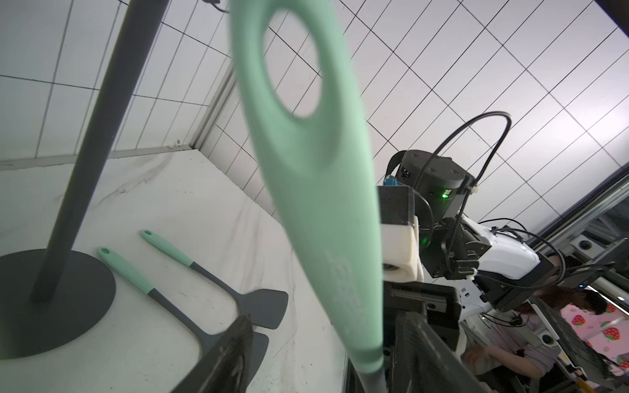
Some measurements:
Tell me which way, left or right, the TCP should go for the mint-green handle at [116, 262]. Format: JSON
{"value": "left"}
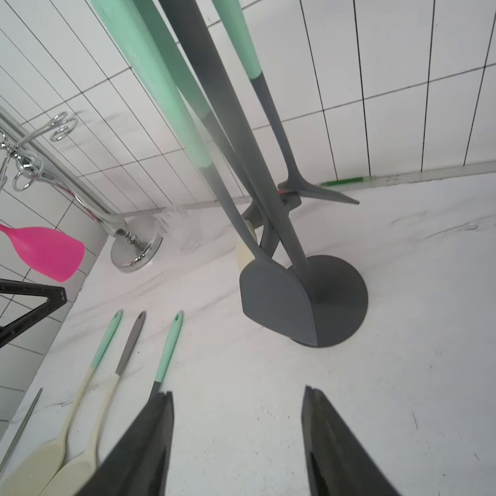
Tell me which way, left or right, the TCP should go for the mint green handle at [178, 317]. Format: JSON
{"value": "left"}
